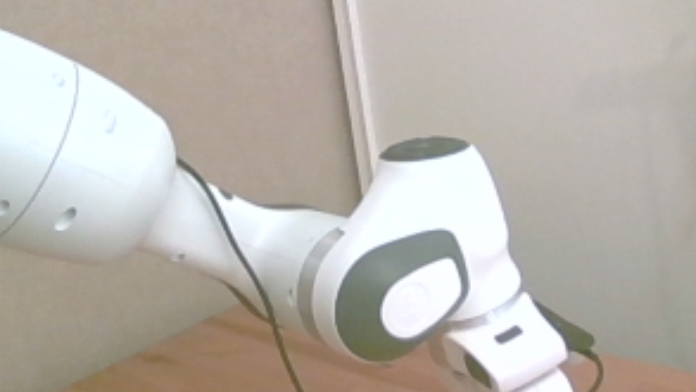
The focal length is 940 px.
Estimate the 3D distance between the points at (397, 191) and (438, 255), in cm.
5.5
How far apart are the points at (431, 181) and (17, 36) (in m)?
0.289
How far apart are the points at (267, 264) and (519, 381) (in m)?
0.203
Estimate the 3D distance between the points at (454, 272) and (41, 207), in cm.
28.6
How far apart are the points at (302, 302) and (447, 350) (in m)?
0.128
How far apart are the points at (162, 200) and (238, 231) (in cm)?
16.1
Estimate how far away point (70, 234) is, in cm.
49.4
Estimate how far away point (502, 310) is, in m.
0.706
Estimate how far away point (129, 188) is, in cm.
50.1
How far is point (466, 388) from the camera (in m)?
0.791
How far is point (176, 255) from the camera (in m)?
0.657
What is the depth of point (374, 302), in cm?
62.0
